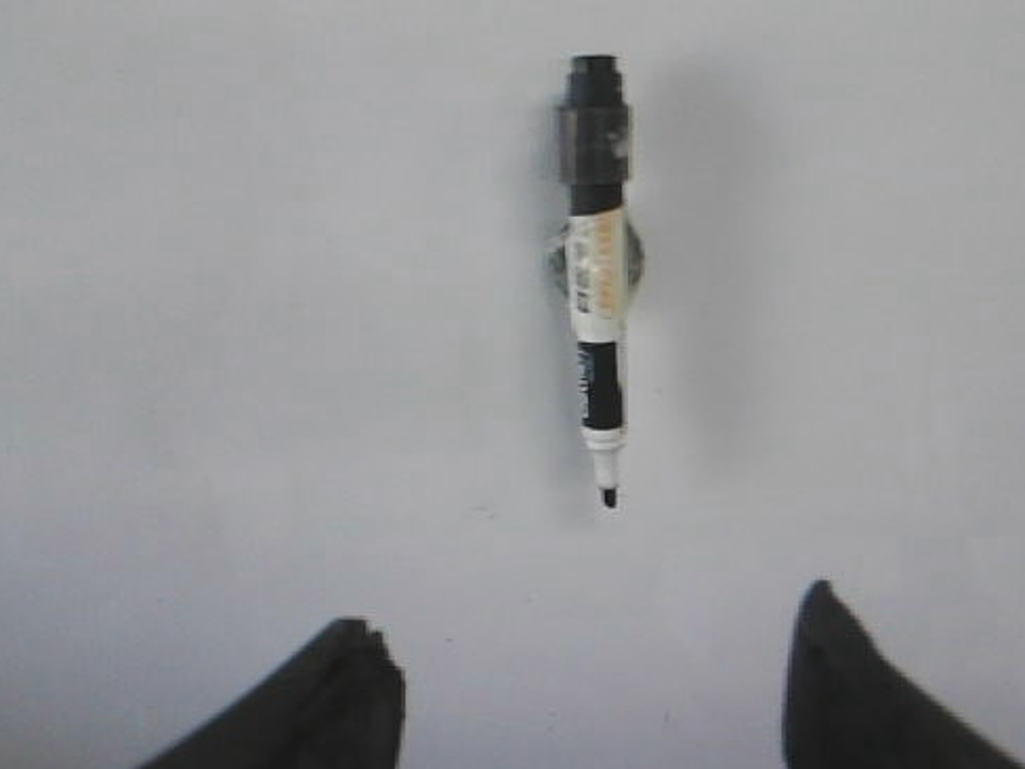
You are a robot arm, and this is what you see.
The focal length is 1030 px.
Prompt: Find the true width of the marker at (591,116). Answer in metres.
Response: To fit around the marker at (591,116), the fingers should spread 0.017 metres.

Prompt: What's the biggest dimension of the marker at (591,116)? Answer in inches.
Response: The longest side of the marker at (591,116) is approximately 4.9 inches.

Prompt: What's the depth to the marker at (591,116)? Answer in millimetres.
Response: From the viewpoint of this photo, the marker at (591,116) is 282 millimetres away.

